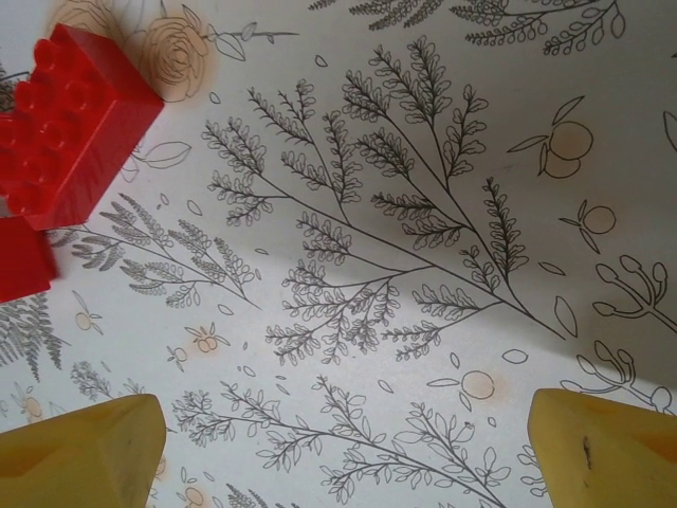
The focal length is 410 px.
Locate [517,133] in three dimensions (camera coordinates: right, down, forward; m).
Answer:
(0.044, -0.030, 0.102)

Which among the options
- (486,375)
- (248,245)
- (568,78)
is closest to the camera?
(568,78)

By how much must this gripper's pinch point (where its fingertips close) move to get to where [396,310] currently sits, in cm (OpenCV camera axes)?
(1.5, -1.9, 3.0)

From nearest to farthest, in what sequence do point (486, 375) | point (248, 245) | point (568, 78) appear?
point (568, 78), point (486, 375), point (248, 245)

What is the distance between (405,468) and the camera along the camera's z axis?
0.132 m

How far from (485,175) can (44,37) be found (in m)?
0.165

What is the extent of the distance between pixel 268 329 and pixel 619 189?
0.358ft

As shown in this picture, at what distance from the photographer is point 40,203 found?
14.2cm

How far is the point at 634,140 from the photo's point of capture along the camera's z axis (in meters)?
0.094

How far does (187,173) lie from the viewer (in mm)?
140

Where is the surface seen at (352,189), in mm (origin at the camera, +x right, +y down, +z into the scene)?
(3, -18, 120)

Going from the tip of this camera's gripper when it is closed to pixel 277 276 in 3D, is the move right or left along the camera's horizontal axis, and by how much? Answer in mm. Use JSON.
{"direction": "left", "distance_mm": 22}

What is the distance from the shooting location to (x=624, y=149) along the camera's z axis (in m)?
0.095

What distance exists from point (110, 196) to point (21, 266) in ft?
0.166

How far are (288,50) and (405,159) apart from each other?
0.047 metres

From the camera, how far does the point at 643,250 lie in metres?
0.097

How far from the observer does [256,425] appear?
152mm

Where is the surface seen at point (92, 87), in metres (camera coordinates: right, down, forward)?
(-0.074, -0.050, 0.122)

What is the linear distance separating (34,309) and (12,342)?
0.092 feet

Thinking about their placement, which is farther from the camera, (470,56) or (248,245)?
(248,245)

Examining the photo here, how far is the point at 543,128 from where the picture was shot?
0.328ft

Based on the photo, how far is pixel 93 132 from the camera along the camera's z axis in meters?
0.127

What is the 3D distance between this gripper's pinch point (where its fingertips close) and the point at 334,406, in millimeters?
47

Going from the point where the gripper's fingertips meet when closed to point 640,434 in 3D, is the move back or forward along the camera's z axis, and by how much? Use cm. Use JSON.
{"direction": "back", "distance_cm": 2.3}

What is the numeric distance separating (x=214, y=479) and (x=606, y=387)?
0.146 metres

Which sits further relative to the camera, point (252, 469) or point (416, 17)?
point (252, 469)

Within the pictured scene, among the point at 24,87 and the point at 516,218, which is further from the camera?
the point at 24,87
